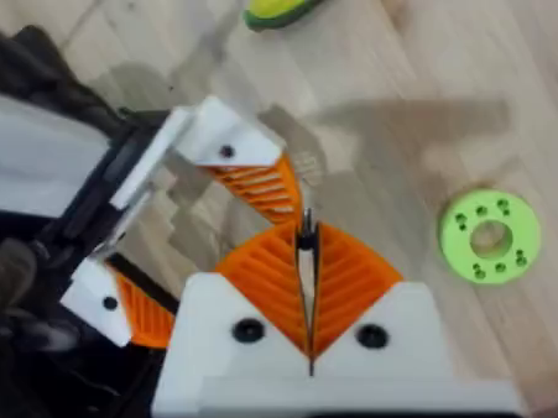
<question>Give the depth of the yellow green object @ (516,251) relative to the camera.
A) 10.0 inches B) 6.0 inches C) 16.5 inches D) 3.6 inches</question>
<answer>C)</answer>
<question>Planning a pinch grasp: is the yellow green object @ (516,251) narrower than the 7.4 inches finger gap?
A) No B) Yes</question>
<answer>B)</answer>
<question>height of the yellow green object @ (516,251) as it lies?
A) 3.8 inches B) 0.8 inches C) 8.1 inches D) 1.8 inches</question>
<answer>B)</answer>
